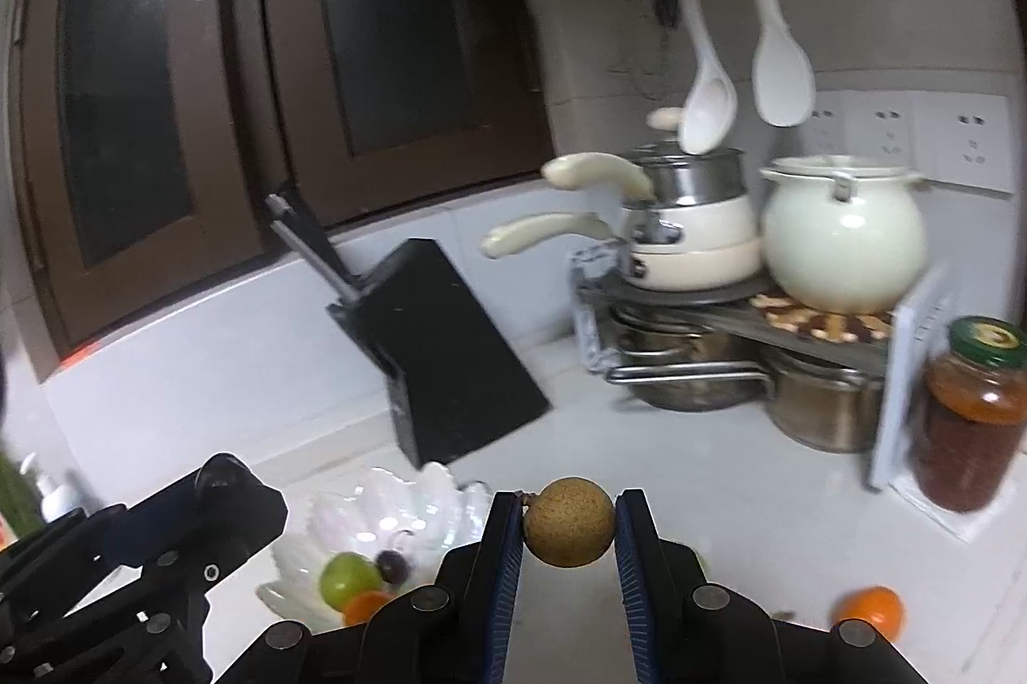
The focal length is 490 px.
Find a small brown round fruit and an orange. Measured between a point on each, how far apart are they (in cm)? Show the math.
Small brown round fruit: at (570, 520), depth ≈ 10.7 cm
Orange: at (879, 606), depth ≈ 22.1 cm
Gap in the image plane ≈ 21.0 cm
Depth gap = 22.1 - 10.7 = 11.4 cm
Distance = sqrt(gap in the image plane^2 + depth gap^2) = sqrt(21.0^2 + 11.4^2) = 23.9 cm
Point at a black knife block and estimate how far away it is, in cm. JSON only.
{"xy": [461, 387], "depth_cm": 49.7}
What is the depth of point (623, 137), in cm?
59.6
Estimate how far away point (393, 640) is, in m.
0.067
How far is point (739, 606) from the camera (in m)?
0.074
